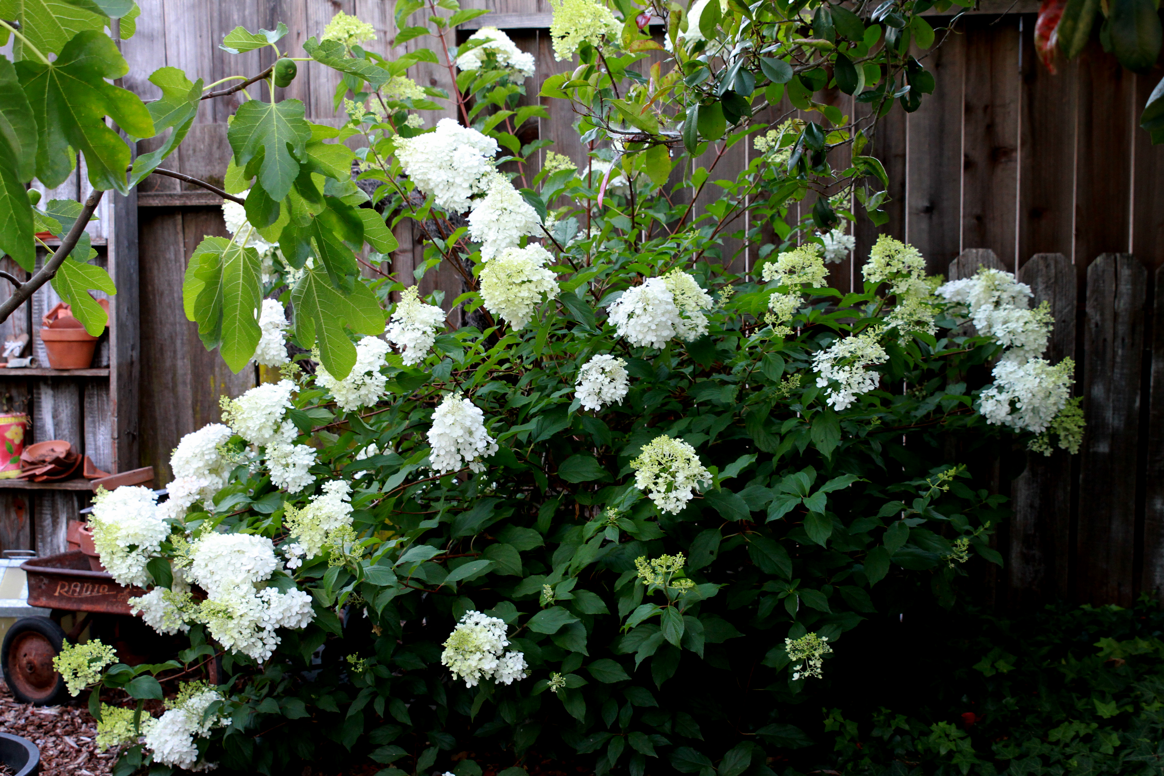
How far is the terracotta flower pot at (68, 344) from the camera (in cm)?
327.3
